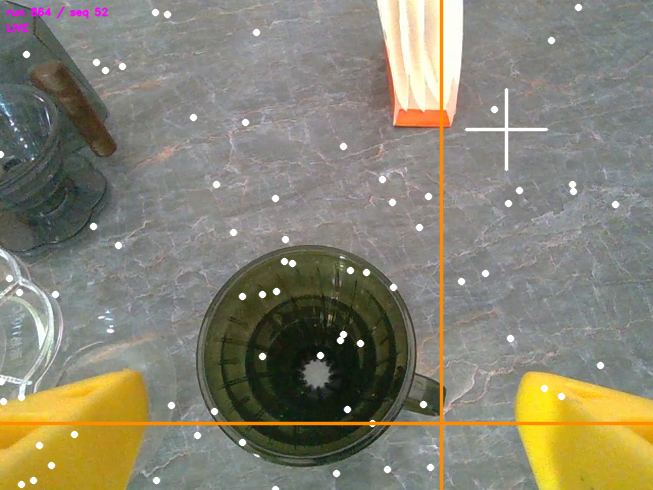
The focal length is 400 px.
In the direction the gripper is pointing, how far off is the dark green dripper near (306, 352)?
13.9 cm
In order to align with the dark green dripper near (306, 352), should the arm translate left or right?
left
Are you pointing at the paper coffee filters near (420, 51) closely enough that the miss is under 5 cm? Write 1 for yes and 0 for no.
0
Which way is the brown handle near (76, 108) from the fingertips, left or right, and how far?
left by 19.5 cm
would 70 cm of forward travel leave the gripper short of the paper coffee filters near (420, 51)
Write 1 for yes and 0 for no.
0
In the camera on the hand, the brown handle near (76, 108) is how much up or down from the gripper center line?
up by 3.2 cm
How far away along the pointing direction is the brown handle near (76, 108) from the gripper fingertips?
24.7 cm
